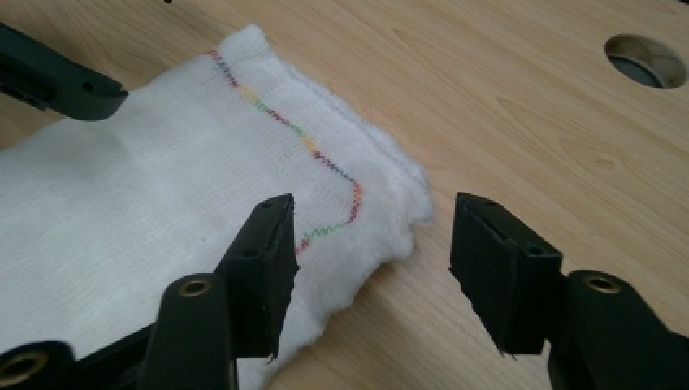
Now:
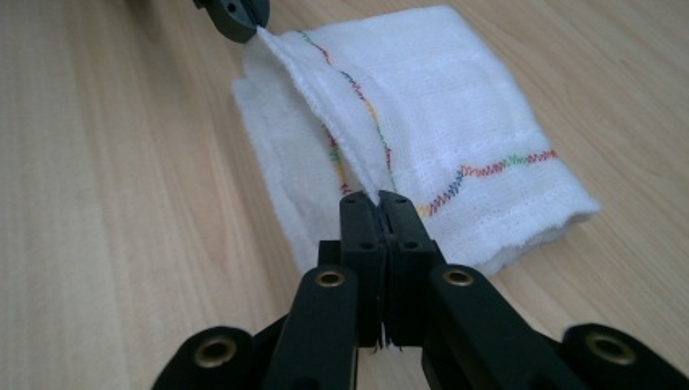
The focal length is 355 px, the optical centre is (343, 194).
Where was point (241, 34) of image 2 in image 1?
moved
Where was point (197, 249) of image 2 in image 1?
out of view
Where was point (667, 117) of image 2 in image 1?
[448, 87]
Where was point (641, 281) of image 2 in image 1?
[425, 326]
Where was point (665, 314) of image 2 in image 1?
[454, 359]
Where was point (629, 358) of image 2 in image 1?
on the gripper
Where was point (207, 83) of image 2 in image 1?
out of view
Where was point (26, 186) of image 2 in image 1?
out of view
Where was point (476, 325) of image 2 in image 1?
on the gripper
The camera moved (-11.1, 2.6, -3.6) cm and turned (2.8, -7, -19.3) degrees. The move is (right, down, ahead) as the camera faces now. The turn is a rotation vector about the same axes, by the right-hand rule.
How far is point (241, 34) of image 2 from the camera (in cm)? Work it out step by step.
Match in image 1: it moved, so can't triangulate
Depth by eye ~ 14.5 cm
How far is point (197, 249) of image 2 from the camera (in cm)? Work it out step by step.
Match in image 1: out of view, so can't triangulate
Depth by eye ~ 14.4 cm
